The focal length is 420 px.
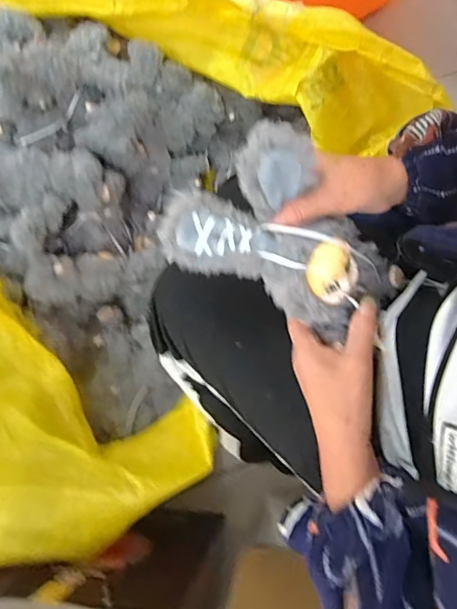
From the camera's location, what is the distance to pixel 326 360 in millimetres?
353

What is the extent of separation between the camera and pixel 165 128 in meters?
0.743

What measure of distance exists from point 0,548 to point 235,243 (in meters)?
0.453

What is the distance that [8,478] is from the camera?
578mm

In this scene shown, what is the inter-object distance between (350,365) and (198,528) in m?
0.509

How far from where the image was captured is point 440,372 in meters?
0.278

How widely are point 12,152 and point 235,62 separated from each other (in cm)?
40.0

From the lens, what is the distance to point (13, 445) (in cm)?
60.2

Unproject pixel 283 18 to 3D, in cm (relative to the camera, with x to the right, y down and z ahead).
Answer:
(8.5, -45.3, 55.8)

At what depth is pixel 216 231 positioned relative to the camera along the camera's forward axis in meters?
0.343

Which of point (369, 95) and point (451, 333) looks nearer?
point (451, 333)

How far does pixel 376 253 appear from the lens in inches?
15.43

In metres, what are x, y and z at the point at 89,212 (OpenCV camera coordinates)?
(-0.233, -0.175, 0.742)

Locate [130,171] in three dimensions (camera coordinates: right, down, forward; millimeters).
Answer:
(-175, -258, 763)

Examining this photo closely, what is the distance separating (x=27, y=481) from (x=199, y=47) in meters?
0.683

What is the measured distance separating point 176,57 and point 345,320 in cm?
61.9

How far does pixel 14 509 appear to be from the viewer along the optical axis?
22.51 inches

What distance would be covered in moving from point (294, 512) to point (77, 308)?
456 mm

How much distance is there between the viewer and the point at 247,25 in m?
0.638
